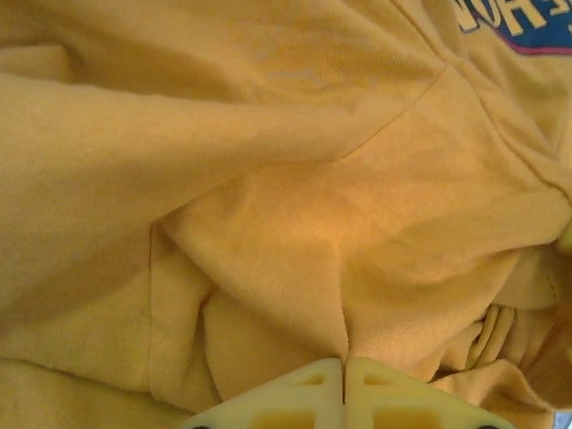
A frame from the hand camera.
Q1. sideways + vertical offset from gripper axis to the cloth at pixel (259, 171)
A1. 2.0 centimetres left, 3.9 centimetres up.

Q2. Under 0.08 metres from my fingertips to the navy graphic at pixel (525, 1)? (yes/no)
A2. No.

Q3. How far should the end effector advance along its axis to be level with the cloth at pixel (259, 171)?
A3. 2.8 centimetres.

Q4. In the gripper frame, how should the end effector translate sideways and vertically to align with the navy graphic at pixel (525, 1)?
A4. 8.3 centimetres right, 8.1 centimetres up.

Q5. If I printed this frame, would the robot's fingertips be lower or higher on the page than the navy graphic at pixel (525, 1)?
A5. Lower.

